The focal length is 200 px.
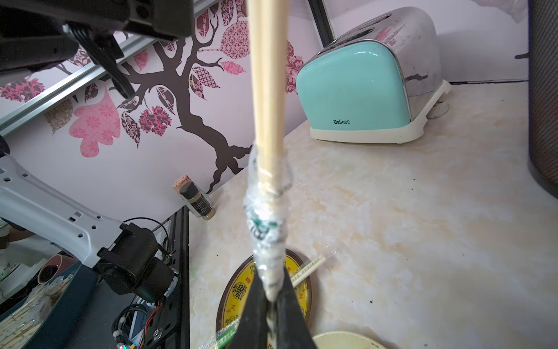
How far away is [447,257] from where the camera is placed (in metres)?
0.221

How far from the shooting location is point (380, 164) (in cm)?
37.5

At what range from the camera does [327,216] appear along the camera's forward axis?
0.348 m

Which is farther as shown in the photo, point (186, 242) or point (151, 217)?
point (151, 217)

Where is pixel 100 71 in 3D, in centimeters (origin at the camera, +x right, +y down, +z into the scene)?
(-43.6, -22.6, 49.4)

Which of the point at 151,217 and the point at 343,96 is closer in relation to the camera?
the point at 343,96

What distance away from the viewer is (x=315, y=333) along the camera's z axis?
0.230 meters

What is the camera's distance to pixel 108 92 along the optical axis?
536mm

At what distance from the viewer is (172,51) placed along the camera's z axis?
564 millimetres

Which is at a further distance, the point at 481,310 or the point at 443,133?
the point at 443,133

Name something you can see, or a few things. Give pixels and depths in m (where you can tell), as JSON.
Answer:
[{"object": "crumpled clear packaging", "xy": [267, 217]}, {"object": "small bottle", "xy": [196, 199], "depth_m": 0.516}]

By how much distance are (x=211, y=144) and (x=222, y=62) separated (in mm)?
247

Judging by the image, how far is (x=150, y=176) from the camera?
632 mm

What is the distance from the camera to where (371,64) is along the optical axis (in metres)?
0.326

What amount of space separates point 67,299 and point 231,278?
0.474 metres

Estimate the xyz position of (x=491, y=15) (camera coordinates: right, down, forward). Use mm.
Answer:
(423, -272, 374)

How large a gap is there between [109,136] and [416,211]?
0.745m

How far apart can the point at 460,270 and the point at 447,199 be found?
9.4 centimetres
